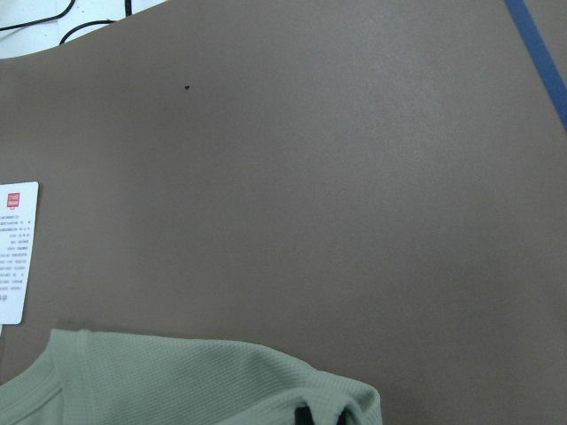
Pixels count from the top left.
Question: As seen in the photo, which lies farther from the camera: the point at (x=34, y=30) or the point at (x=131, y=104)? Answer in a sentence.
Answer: The point at (x=34, y=30) is more distant.

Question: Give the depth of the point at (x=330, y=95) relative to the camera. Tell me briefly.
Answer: Depth: 0.27 meters.

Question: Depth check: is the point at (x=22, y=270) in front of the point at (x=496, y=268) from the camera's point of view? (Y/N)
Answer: N

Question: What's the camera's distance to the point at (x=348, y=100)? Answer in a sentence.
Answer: Its depth is about 0.26 meters.

